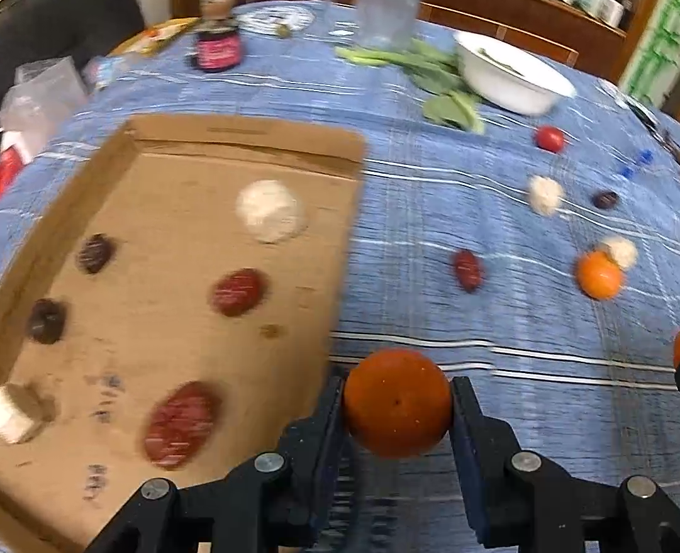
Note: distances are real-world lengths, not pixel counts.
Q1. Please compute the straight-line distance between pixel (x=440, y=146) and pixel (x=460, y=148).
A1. Roughly 1.9 cm

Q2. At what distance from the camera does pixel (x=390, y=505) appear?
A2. Roughly 15.5 cm

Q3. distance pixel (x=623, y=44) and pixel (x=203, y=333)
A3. Roughly 108.3 cm

